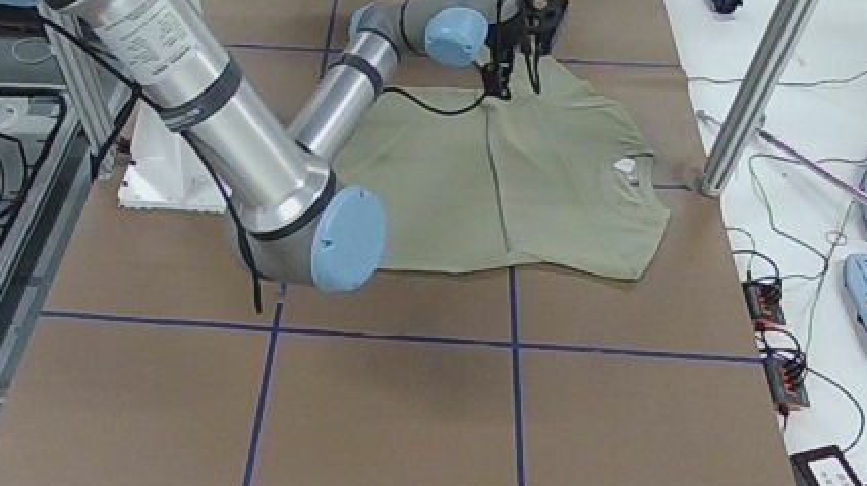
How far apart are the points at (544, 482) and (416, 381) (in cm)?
25.2
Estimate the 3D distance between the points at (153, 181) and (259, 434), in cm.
59.4
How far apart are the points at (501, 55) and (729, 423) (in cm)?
67.2
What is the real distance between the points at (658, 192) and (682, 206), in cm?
5.4
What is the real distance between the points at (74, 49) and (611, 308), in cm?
101.3
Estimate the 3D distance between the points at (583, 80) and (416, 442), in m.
0.97
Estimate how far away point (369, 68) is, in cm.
102.5
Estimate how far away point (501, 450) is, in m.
1.12
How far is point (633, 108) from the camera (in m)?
1.59
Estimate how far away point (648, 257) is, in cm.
134.2
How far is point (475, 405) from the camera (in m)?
1.17
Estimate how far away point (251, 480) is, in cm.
109.4
